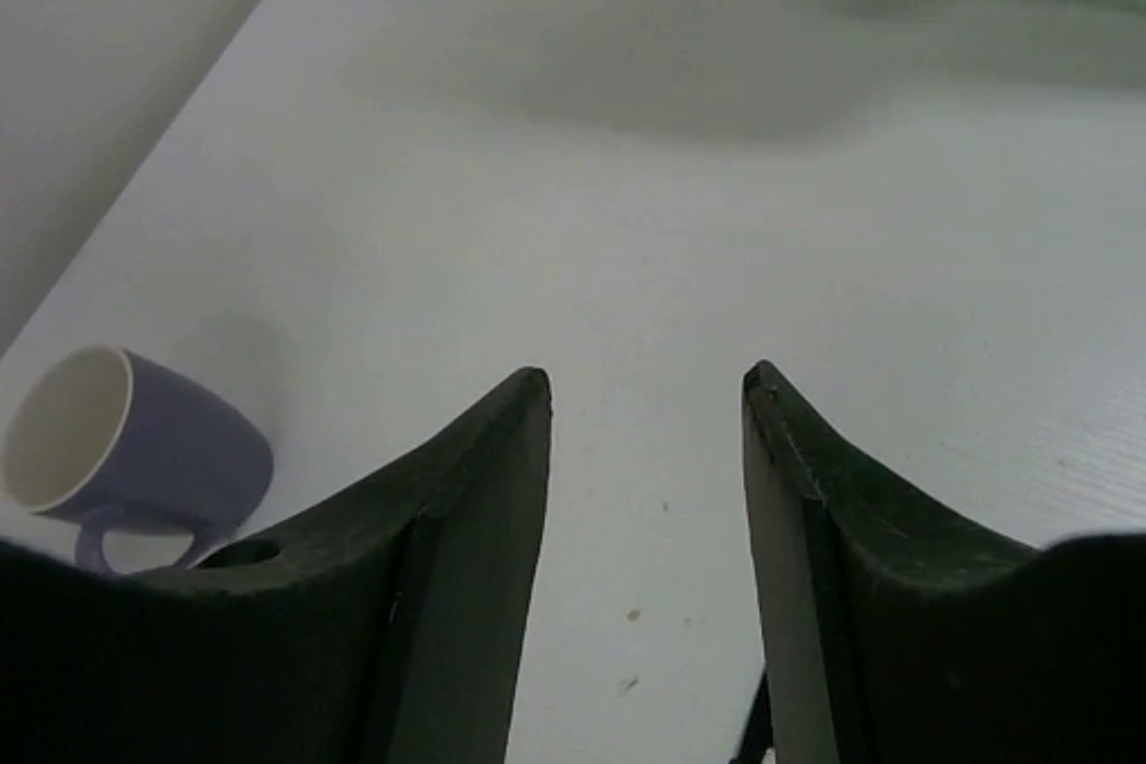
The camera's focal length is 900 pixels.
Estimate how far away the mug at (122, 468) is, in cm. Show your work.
True size ≈ 8.5 cm
Opposite edges: (70, 521), (204, 387)
Size in pixels = √((204 - 70)² + (521 - 387)²) = 190 px
Depth = focal length × true size / size in pixels = 900 × 8.5 / 190 = 40.3 cm
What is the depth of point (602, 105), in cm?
52.6
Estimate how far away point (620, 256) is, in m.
0.468
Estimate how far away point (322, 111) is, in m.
0.627
